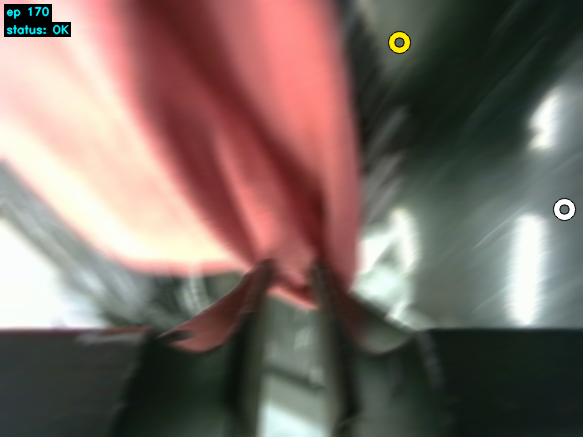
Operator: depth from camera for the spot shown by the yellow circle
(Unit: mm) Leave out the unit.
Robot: 101
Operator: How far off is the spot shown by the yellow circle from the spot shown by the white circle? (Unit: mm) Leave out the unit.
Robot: 74
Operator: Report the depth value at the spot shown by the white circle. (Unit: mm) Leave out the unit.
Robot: 112
